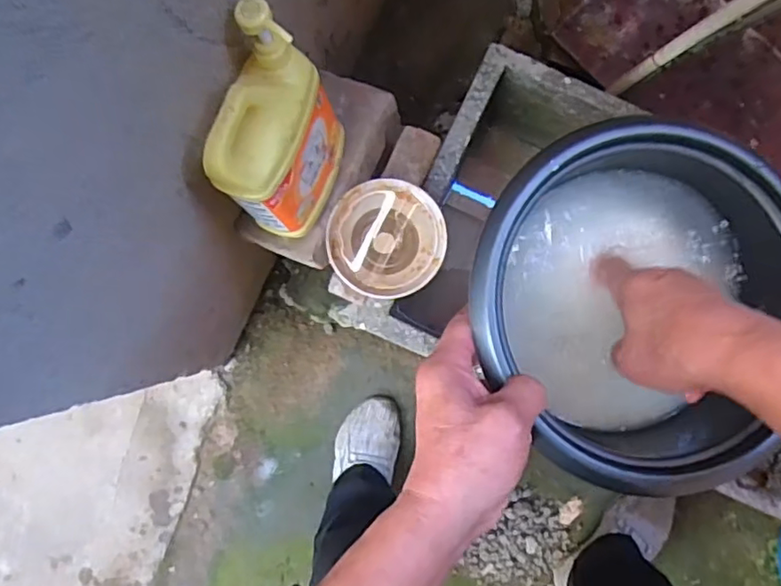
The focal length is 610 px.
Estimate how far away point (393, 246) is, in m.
0.721
